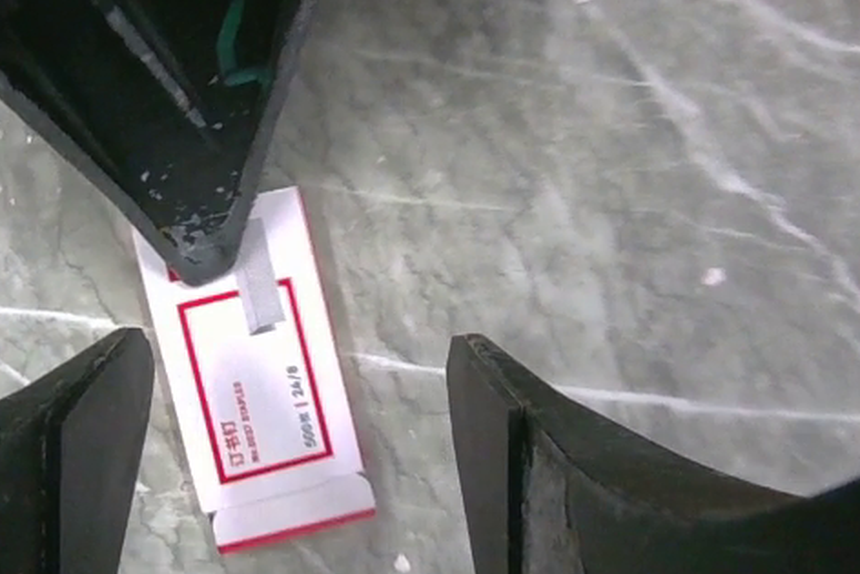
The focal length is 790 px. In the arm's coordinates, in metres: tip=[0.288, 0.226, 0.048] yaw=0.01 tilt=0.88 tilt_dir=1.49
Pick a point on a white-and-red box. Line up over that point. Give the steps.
White-and-red box: pixel (259, 392)
Where the gripper would land: (289, 333)
Error right in the image ≈ -0.006 m
Error up in the image ≈ -0.013 m
Image right, in the arm's axes = (cos(yaw), sin(yaw)) = (cos(0.01), sin(0.01)) = (1.000, 0.010)
Image up, in the arm's axes = (-sin(yaw), cos(yaw)) = (-0.010, 1.000)
Move = error right × image right + error up × image up = -0.006 × (1.000, 0.010) + (-0.013) × (-0.010, 1.000) = (-0.006, -0.013) m
Target = tip + move = (0.288, 0.226) + (-0.006, -0.013) = (0.282, 0.213) m
Length of the move = √((-0.006)² + (-0.013)²) = 0.014 m
Lined up before moving (within 0.02 m)? 0.014 < 0.02, so yes
